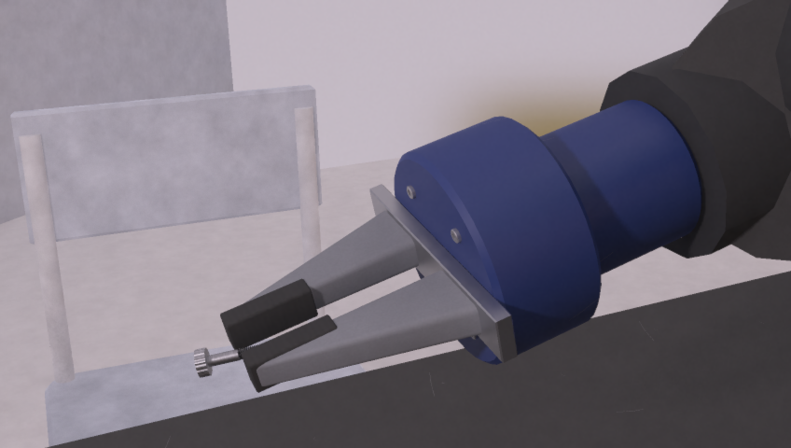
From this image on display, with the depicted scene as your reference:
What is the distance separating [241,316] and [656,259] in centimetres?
299.6

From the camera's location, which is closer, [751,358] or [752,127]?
[752,127]

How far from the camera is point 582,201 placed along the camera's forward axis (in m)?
0.336

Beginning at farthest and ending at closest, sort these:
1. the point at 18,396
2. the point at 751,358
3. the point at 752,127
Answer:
the point at 18,396, the point at 751,358, the point at 752,127

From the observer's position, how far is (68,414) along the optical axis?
131.9 cm

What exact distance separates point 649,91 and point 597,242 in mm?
64

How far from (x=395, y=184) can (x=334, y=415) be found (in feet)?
0.997

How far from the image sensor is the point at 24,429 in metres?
2.240

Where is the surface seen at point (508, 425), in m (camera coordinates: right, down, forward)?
(0.071, 0.126, 0.617)

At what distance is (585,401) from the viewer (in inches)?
25.30

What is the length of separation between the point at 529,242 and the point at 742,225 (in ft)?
0.303

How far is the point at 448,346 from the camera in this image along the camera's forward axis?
2594 mm

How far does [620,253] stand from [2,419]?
222.7cm

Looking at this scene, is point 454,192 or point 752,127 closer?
point 454,192

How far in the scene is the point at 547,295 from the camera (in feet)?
1.058

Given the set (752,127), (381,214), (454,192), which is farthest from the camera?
(381,214)

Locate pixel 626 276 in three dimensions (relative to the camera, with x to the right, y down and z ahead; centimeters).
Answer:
(71.5, 16.3, 304.7)

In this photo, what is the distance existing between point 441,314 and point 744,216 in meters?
0.120

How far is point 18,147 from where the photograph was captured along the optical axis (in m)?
1.317

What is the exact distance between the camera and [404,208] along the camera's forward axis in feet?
1.206

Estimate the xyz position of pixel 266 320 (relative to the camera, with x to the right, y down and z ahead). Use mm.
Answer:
(-45, 33, 339)

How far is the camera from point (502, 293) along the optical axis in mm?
315

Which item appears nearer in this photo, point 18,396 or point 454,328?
point 454,328
